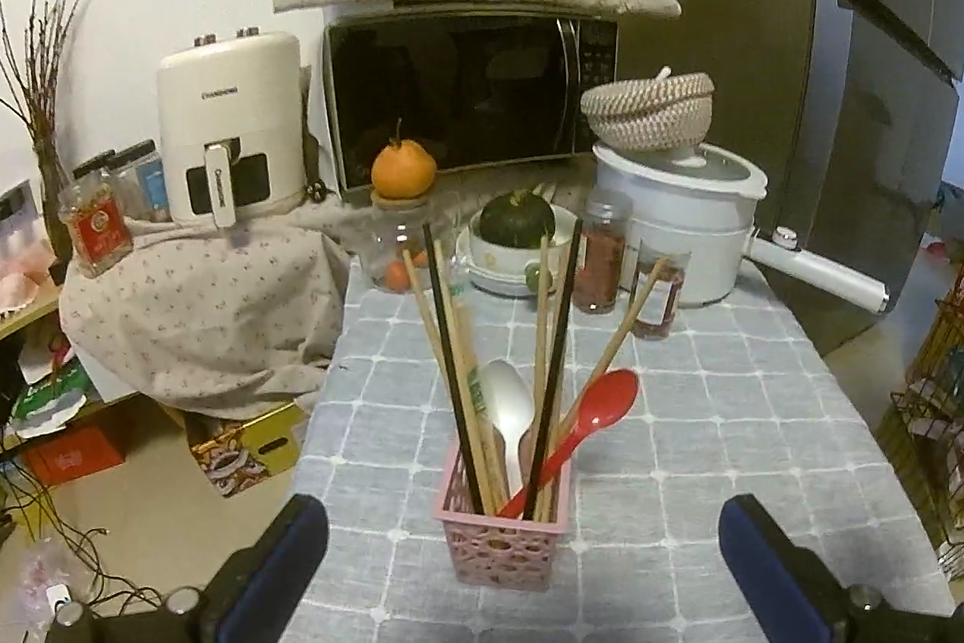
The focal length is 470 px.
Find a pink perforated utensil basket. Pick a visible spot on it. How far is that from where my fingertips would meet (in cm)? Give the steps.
Where the fingertips would meet: at (520, 490), depth ≈ 13.1 cm
Pink perforated utensil basket: at (505, 553), depth ≈ 27.7 cm
Forward = object depth - fingertip depth = 27.7 - 13.1 = 14.6 cm
Right of the fingertips ≈ -1.0 cm
Down from the fingertips ≈ 8.1 cm
Straight-line distance = √(forward² + right² + down²) = √(14.6² + (-1.0)² + 8.1²) = 16.7 cm
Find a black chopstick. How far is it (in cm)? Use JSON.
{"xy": [552, 392], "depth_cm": 27.9}
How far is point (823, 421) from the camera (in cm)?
43.4
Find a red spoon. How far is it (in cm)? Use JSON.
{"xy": [611, 395], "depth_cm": 26.0}
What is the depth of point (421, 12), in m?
0.47
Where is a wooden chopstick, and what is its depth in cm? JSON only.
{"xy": [459, 392], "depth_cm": 28.8}
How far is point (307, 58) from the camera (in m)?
0.62
